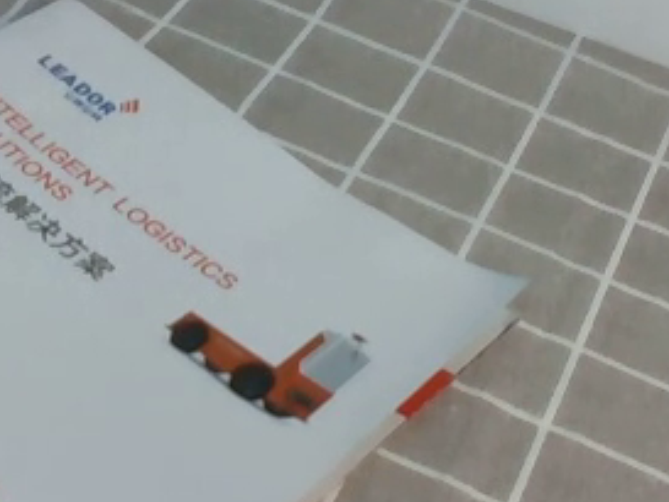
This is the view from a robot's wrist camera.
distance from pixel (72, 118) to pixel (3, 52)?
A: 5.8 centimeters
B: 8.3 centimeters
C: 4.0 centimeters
C
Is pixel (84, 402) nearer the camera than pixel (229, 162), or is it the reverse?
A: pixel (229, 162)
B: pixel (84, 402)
B
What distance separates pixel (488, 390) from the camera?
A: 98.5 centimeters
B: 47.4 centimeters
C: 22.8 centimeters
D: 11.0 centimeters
B
